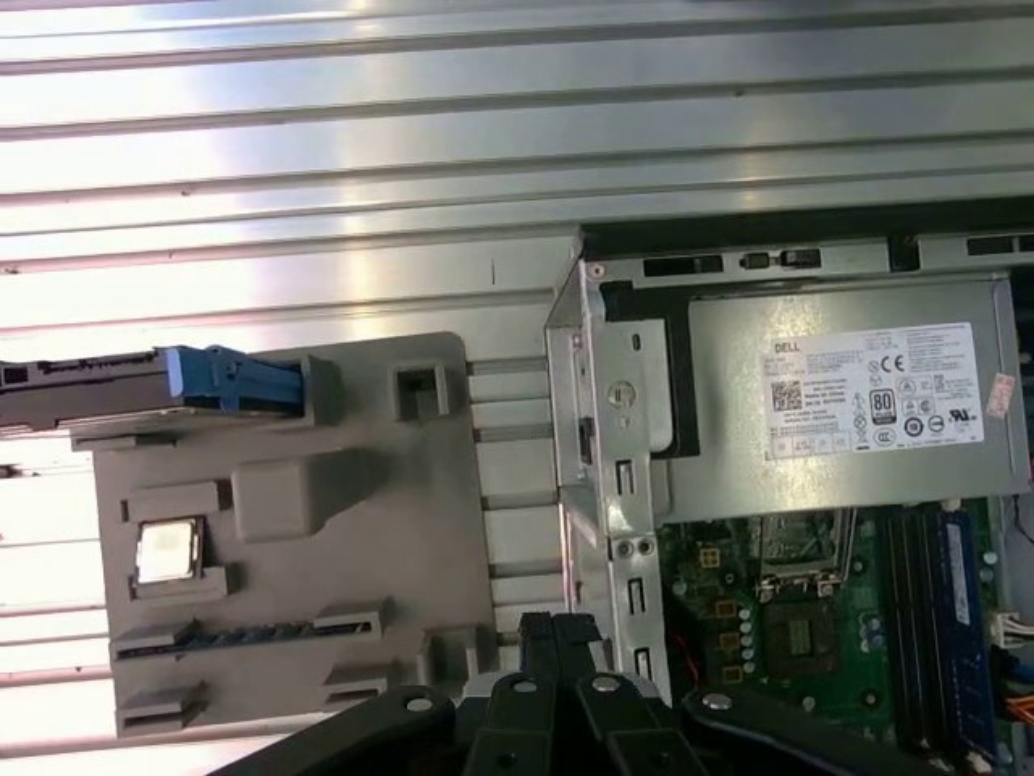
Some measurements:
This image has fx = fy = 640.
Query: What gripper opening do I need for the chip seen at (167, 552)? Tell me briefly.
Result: In reality, the chip seen at (167, 552) is 35 mm wide.
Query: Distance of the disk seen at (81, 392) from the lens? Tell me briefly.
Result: Relative to the camera, the disk seen at (81, 392) sits at a depth of 219 mm.
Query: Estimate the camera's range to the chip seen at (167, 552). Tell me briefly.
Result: The chip seen at (167, 552) is at a depth of 353 mm.
